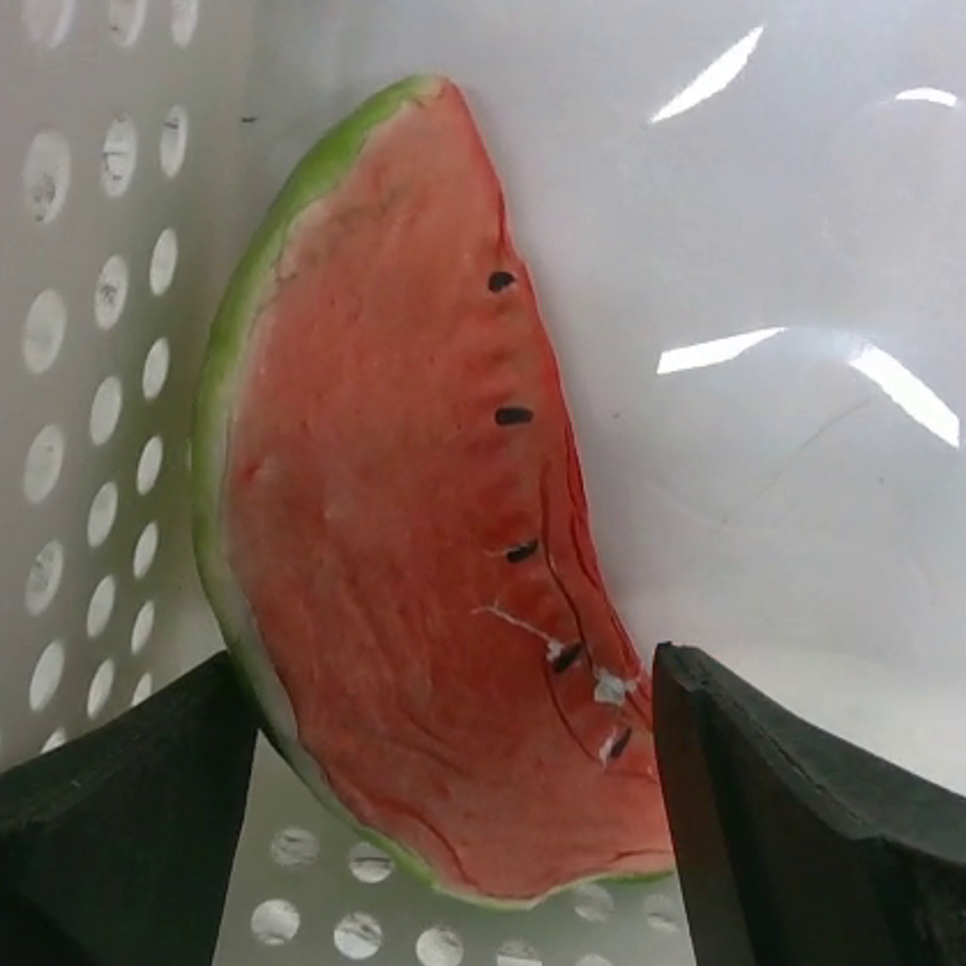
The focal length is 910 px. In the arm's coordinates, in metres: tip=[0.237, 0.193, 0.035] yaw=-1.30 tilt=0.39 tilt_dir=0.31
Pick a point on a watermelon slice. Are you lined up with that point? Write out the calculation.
Watermelon slice: pixel (432, 648)
Where the gripper would land: (458, 669)
Error right in the image ≈ -0.002 m
Error up in the image ≈ 0.014 m
Image right, in the arm's axes = (cos(yaw), sin(yaw)) = (cos(-1.30), sin(-1.30)) = (0.267, -0.964)
Image up, in the arm's axes = (-sin(yaw), cos(yaw)) = (0.964, 0.267)
Move = error right × image right + error up × image up = -0.002 × (0.267, -0.964) + 0.014 × (0.964, 0.267) = (0.013, 0.006) m
Target = tip + move = (0.237, 0.193) + (0.013, 0.006) = (0.250, 0.199) m
Distance to move = √(0.013² + 0.006²) = 0.014 m
Lined up (within 0.02 m)? 0.014 < 0.02, so yes
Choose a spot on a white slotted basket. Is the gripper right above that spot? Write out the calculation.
White slotted basket: pixel (8, 187)
Where the gripper would land: (458, 669)
Error right in the image ≈ -0.032 m
Error up in the image ≈ 0.079 m
Image right, in the arm's axes = (cos(yaw), sin(yaw)) = (cos(-1.30), sin(-1.30)) = (0.267, -0.964)
Image up, in the arm's axes = (-sin(yaw), cos(yaw)) = (0.964, 0.267)
Move = error right × image right + error up × image up = -0.032 × (0.267, -0.964) + 0.079 × (0.964, 0.267) = (0.068, 0.052) m
Target = tip + move = (0.237, 0.193) + (0.068, 0.052) = (0.305, 0.245) m
Distance to move = √(0.068² + 0.052²) = 0.086 m
Lined up (within 0.02 m)? 0.086 ≥ 0.02, so no
